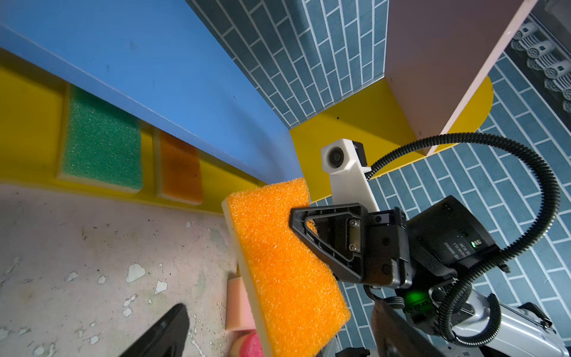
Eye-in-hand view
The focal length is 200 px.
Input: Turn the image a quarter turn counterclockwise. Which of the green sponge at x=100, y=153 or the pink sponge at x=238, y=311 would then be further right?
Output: the pink sponge
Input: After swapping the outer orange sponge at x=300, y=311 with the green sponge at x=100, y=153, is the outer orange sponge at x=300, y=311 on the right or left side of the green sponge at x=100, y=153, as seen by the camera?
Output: left
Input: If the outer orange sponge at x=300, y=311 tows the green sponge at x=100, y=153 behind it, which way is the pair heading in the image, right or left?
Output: right
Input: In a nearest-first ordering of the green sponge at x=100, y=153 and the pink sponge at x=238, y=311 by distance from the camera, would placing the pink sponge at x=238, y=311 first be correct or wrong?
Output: wrong
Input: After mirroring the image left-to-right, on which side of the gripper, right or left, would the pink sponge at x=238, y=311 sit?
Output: right
